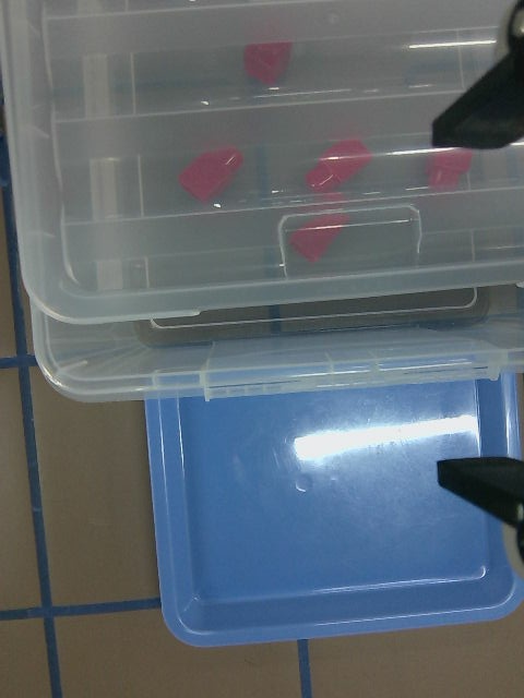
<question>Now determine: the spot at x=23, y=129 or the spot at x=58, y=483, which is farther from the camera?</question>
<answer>spot at x=58, y=483</answer>
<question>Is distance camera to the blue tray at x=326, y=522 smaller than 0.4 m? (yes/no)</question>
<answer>no</answer>
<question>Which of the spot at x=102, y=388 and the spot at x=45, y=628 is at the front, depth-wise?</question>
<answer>spot at x=102, y=388</answer>
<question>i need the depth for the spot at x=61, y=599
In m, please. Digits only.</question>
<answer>0.478</answer>
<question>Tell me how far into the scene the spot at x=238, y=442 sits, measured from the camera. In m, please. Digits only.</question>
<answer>0.477</answer>
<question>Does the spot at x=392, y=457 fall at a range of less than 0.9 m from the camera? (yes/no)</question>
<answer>yes</answer>
